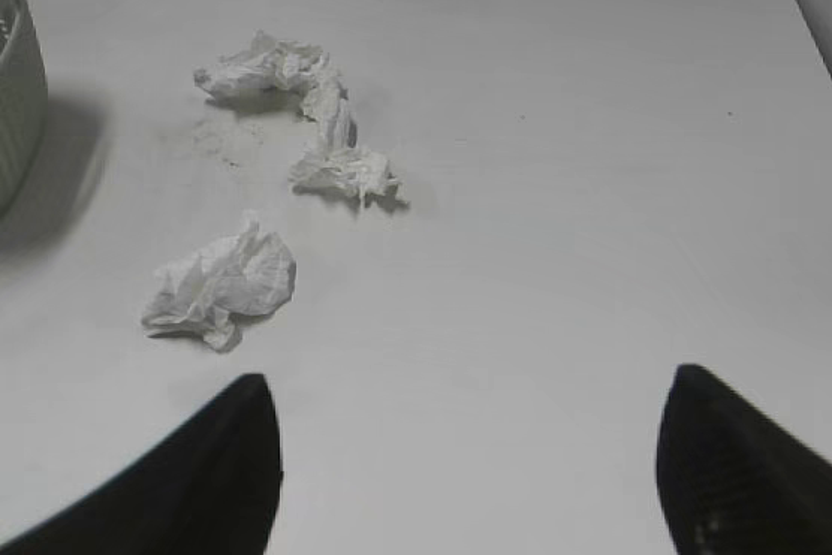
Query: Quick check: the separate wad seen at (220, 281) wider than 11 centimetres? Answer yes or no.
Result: No
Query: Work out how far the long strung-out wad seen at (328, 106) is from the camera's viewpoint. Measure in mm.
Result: Approximately 451 millimetres
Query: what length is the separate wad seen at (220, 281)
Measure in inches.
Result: Approximately 3.1 inches
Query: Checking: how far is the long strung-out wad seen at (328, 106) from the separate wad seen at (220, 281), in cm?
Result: Approximately 14.9 centimetres
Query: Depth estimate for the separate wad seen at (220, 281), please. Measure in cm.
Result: Approximately 35.0 centimetres
